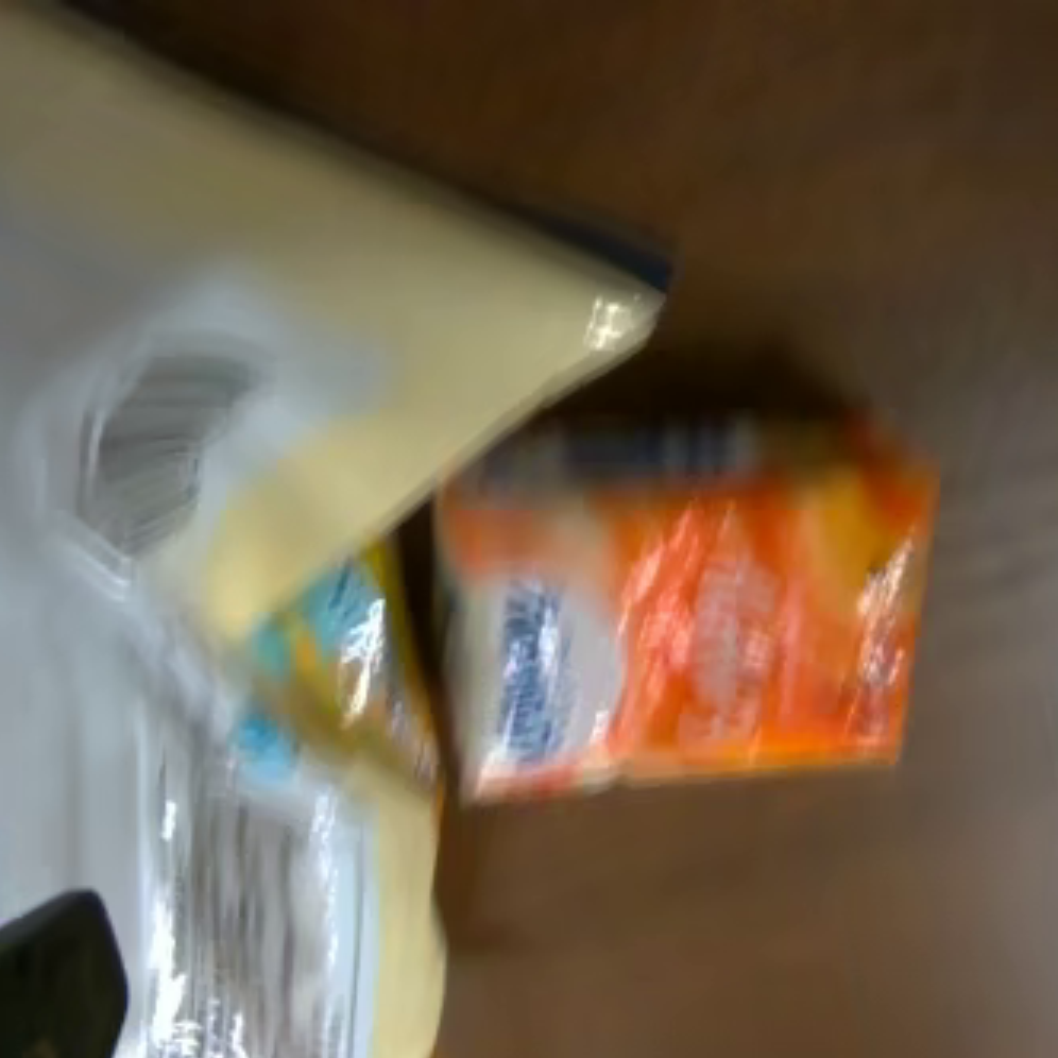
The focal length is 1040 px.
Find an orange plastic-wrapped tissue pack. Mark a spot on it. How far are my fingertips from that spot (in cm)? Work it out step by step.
Where the fingertips would meet: pixel (626, 942), depth ≈ 9.5 cm
Orange plastic-wrapped tissue pack: pixel (686, 559), depth ≈ 15.1 cm
Ahead = object depth - fingertip depth = 15.1 - 9.5 = 5.6 cm
Right of the fingertips ≈ 0.8 cm
Down from the fingertips ≈ -3.6 cm
Distance = sqrt(ahead^2 + right^2 + down^2) = sqrt(5.6^2 + 0.8^2 + (-3.6)^2) = 6.7 cm
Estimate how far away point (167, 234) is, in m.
0.09
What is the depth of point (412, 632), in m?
0.18
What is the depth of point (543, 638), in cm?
15.1
